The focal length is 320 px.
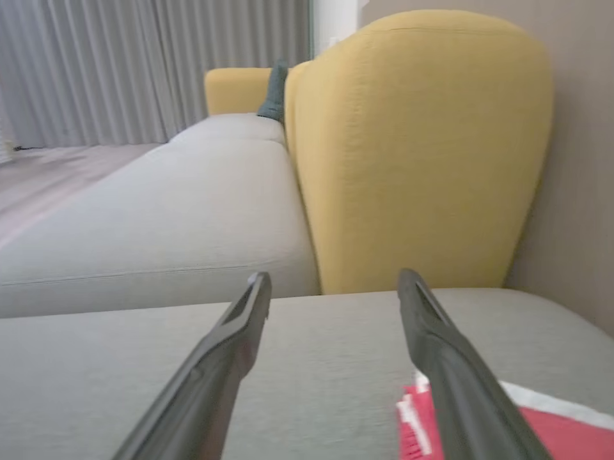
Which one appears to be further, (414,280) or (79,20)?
(79,20)

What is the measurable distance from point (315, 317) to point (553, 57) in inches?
18.66

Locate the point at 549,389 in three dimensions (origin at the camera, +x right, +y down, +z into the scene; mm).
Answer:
(196, 129, 228)

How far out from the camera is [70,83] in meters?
3.224

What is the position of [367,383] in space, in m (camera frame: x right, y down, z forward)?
(0.048, 0.122, 0.238)

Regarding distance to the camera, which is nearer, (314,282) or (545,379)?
(545,379)

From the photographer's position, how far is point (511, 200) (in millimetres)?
425

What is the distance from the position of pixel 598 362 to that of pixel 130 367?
16.56 inches

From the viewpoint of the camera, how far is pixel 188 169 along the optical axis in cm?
90.3

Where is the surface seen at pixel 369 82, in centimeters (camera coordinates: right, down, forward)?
(7.3, -17.1, 37.5)

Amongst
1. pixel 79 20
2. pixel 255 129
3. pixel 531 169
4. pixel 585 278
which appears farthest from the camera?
pixel 79 20

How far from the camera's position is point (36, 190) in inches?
81.01

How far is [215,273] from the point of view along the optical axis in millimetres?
502

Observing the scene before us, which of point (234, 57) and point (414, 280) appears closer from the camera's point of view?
point (414, 280)

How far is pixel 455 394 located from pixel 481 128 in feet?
1.319

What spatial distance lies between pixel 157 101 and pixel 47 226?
3.214 m

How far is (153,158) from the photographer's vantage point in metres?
1.076

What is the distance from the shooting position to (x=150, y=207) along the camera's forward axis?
643 mm

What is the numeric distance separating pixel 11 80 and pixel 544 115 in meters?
4.340

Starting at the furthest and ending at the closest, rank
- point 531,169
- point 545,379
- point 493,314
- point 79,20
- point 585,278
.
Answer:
point 79,20 > point 531,169 > point 585,278 > point 493,314 > point 545,379

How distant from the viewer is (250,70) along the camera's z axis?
251.5 cm

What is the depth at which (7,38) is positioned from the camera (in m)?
3.019

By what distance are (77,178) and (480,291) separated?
2.669 m
